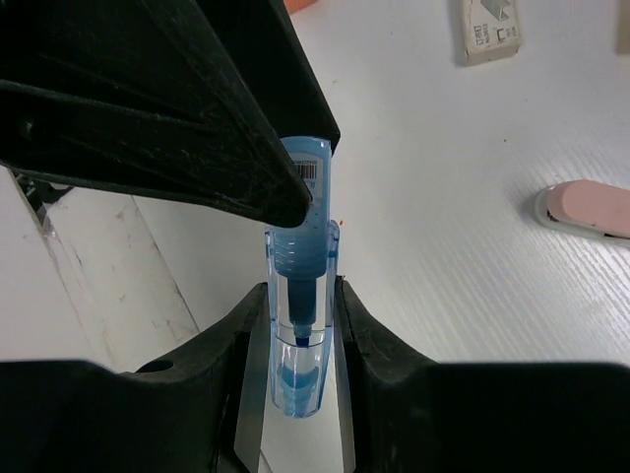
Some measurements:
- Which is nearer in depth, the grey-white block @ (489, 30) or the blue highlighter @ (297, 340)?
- Looking at the grey-white block @ (489, 30) and the blue highlighter @ (297, 340), what sits nearer the lens is the blue highlighter.
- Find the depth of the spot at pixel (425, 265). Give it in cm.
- Along the camera's viewing axis, the spot at pixel (425, 265) is 25.4 cm out.
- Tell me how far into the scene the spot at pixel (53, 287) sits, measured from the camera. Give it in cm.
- From where the picture was taken, the spot at pixel (53, 287) is about 35.7 cm away.
